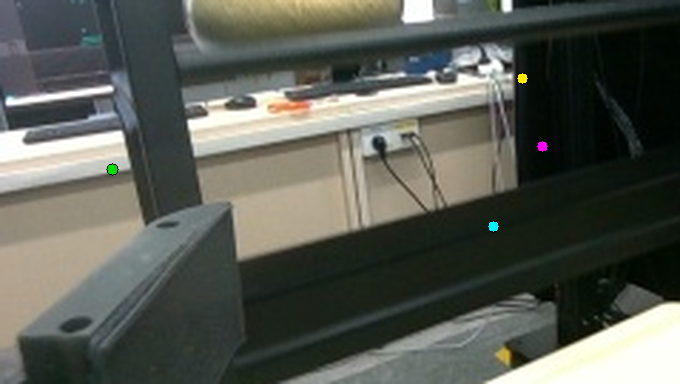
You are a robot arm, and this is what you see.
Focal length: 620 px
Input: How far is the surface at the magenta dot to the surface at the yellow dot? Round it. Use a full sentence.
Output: Taking depth into account, the surface at the magenta dot and the surface at the yellow dot are 0.2 meters apart.
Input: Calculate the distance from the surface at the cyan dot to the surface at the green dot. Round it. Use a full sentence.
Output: The direct distance between the surface at the cyan dot and the surface at the green dot works out to 1.2 meters.
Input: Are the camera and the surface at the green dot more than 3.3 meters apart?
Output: no
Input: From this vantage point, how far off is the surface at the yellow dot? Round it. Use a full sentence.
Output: Relative to the camera, the surface at the yellow dot sits at a depth of 1.4 meters.
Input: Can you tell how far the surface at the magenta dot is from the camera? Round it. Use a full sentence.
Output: In this image, the depth of the surface at the magenta dot is roughly 1.4 meters.
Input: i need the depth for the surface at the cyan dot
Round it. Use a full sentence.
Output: From the viewpoint of this photo, the surface at the cyan dot is 0.3 meters away.
